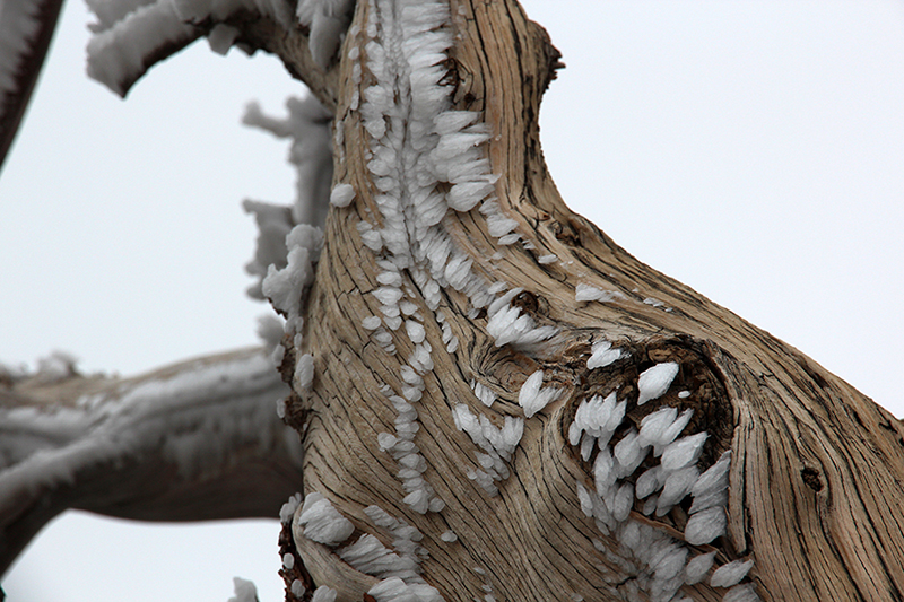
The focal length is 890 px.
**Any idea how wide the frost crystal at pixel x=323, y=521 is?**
1.6 cm.

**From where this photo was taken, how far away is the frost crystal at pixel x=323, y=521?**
36.4 cm.

